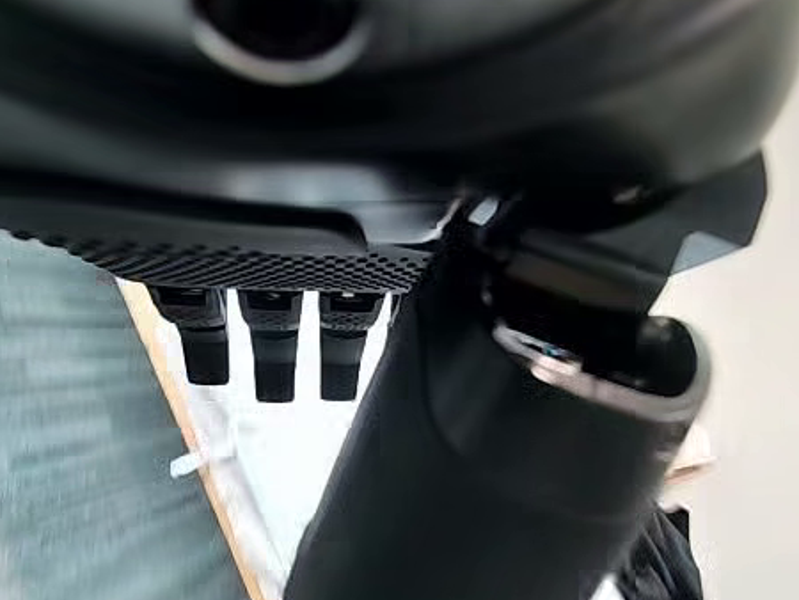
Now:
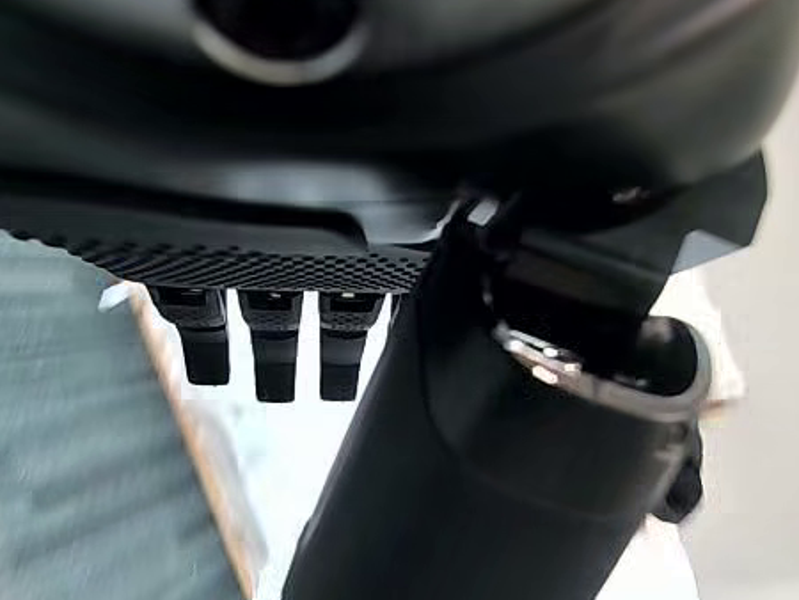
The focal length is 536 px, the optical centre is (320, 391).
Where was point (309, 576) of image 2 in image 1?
on the gripper
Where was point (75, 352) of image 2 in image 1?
[128, 500]
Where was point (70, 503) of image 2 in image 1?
out of view
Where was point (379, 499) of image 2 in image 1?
on the gripper
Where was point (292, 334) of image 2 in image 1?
on the gripper
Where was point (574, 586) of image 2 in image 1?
on the gripper
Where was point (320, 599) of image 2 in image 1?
on the gripper
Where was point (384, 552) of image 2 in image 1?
on the gripper
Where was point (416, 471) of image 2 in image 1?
on the gripper
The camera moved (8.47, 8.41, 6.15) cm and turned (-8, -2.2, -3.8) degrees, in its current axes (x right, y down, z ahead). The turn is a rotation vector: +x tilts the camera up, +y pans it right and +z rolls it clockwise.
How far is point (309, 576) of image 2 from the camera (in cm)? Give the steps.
Match in image 1: it moves with the camera, so can't triangulate
Depth ≈ 7.8 cm
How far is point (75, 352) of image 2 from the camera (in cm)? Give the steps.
Match in image 1: (128, 500)
Lens distortion: small
Without the rotation = (128, 500) rotated by (8, 2.2, 3.8) degrees = (150, 411)
Parallax in x = 150 − 75 = 75 px
Pixels from centre = 150 − 320 = -170 px
Depth = (focal length × move right − pixels from centre × move ahead) ÷ parallax = (536 × 8.47 − (-170) × 6.15) ÷ 75 = (4539.92 − (-1045.5)) ÷ 75 = 5585.42 ÷ 75 = 74.5 cm
